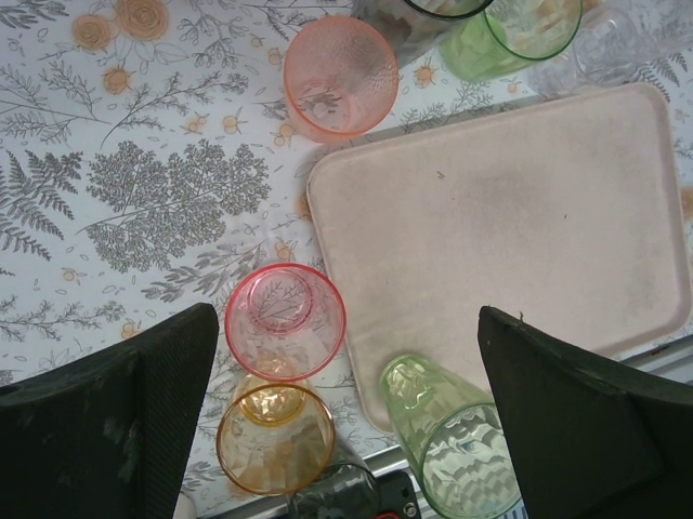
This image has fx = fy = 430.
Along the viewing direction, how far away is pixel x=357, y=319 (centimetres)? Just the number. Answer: 39.2
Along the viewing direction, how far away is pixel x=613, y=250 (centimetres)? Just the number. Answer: 44.1
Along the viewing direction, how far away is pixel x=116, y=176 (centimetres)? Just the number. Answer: 34.4
